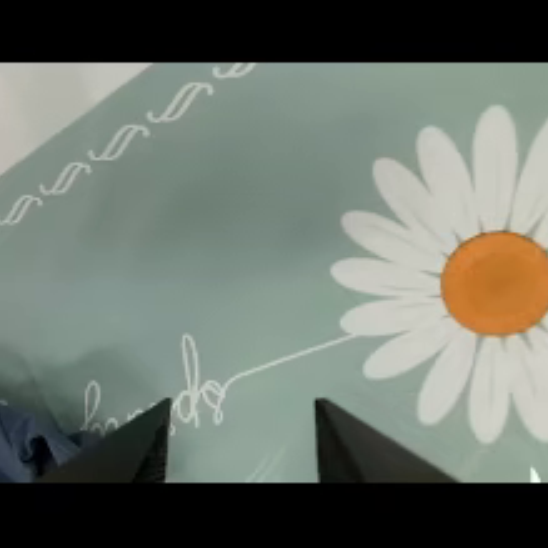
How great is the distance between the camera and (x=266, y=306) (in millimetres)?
251

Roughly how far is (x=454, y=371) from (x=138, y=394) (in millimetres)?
153

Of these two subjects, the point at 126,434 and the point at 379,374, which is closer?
the point at 126,434

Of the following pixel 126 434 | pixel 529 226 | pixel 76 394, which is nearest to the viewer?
pixel 126 434

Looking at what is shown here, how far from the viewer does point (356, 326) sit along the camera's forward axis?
0.784 feet

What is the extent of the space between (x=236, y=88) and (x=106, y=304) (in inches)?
4.80

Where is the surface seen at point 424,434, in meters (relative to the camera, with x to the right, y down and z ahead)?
(0.063, 0.067, 0.242)

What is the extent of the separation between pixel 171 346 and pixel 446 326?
126 mm

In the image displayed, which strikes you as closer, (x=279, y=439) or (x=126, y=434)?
(x=126, y=434)

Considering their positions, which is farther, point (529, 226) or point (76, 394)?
point (76, 394)

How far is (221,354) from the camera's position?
264 mm

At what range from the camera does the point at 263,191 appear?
24.0 cm

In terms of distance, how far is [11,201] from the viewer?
0.29 meters

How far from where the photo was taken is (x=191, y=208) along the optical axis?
0.25 metres

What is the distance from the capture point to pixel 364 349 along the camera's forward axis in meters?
0.24

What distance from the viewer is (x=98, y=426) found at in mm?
301

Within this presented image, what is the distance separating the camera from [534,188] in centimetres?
20.4

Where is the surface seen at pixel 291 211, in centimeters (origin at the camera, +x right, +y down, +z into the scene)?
(0.7, -2.6, 23.7)

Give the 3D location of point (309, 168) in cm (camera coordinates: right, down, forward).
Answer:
(1.4, -4.2, 23.1)

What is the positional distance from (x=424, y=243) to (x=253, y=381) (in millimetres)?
98

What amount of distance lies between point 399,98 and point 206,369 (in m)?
0.14

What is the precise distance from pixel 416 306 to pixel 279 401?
7.6 cm

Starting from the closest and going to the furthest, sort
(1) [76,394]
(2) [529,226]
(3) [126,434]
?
1. (3) [126,434]
2. (2) [529,226]
3. (1) [76,394]
